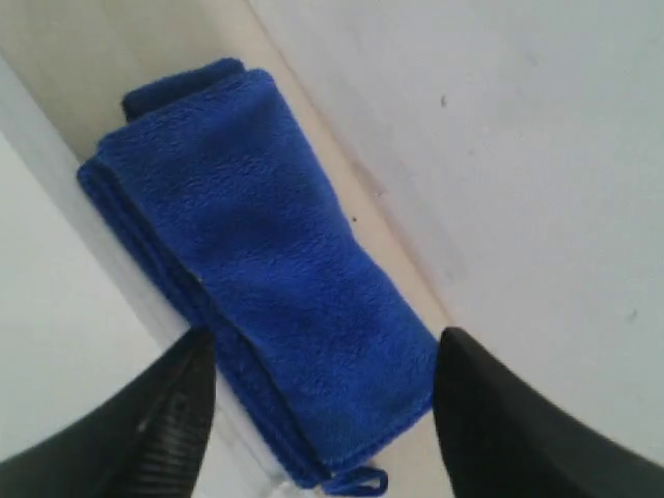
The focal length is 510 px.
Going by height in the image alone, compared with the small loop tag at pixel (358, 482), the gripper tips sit higher.
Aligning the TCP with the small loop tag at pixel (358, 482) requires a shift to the right.
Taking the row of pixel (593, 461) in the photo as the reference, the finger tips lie above it.
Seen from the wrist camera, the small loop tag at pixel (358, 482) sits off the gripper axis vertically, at 10 cm down.
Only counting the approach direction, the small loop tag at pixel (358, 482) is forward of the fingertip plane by 6 cm.
